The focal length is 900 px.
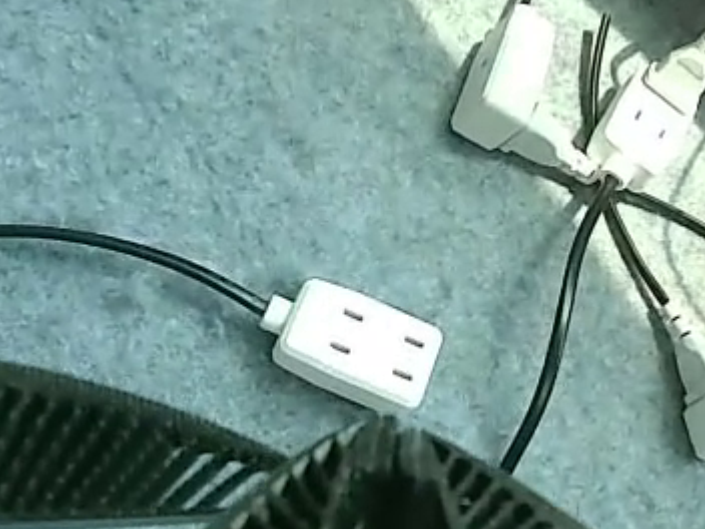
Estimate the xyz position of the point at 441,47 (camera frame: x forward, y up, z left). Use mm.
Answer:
(309, 75, -30)

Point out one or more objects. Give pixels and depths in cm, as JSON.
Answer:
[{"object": "white outlet socket block", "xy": [353, 345], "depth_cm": 26.5}]

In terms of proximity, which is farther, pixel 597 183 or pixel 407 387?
pixel 597 183

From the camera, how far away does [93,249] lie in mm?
276

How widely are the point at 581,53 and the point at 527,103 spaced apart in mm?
33

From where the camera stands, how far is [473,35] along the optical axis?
312mm

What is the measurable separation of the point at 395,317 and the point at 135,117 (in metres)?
0.099

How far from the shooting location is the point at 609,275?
0.994 ft

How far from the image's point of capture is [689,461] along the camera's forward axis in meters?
0.295

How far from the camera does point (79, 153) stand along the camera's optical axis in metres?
0.280

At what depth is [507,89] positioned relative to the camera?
0.304 m

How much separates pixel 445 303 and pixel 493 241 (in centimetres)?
2.8

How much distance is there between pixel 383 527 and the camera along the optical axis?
0.373ft

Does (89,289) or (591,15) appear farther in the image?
(591,15)

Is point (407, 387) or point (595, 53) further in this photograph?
point (595, 53)

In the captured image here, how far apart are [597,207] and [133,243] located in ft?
0.494

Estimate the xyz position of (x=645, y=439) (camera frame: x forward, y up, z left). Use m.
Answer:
(0.294, -0.059, -0.098)

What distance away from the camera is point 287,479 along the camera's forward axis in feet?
0.359
